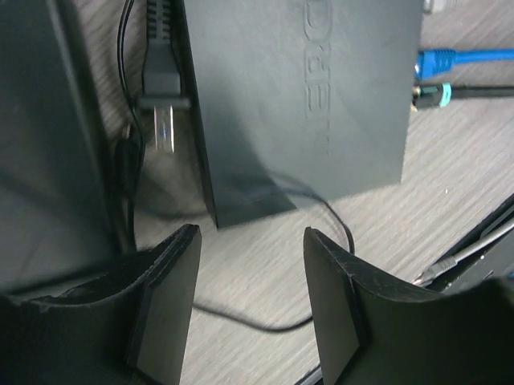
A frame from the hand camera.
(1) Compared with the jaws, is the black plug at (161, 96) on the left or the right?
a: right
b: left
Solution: b
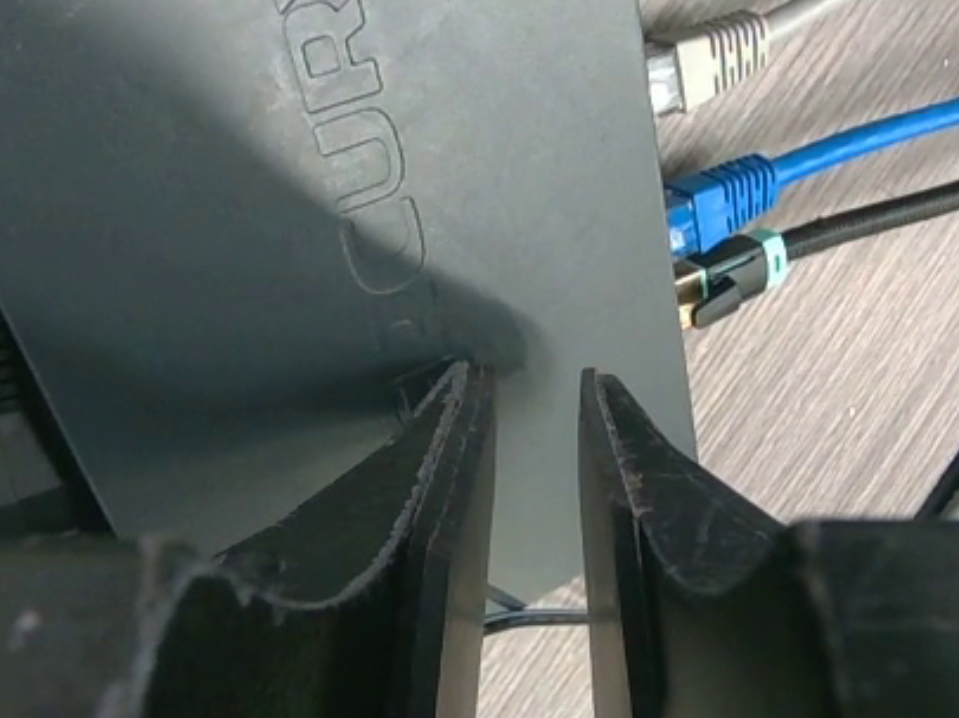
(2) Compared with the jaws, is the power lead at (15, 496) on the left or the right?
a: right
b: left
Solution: b
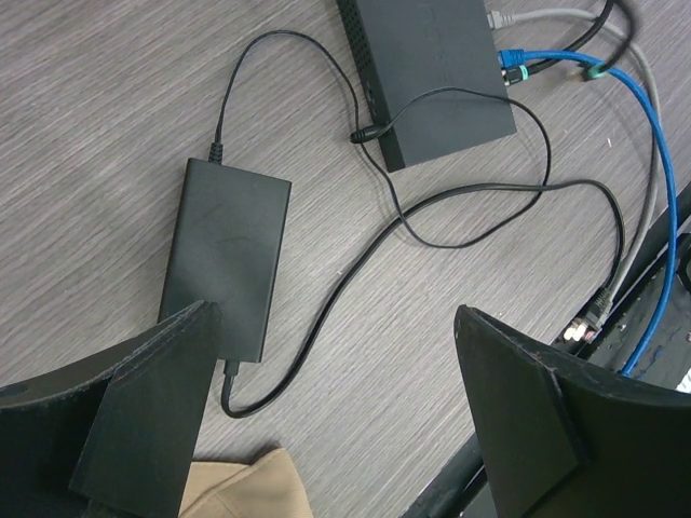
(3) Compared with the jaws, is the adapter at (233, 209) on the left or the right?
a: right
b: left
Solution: b
